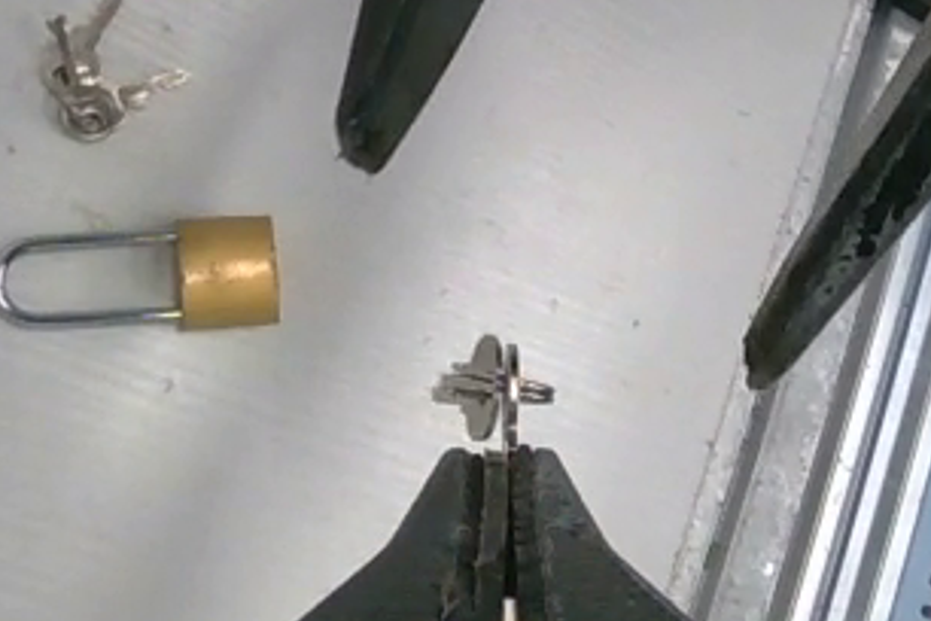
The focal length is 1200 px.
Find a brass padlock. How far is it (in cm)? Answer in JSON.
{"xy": [226, 257], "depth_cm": 31.9}
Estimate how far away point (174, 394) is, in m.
0.324
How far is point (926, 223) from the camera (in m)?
0.434
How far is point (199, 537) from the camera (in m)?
0.325
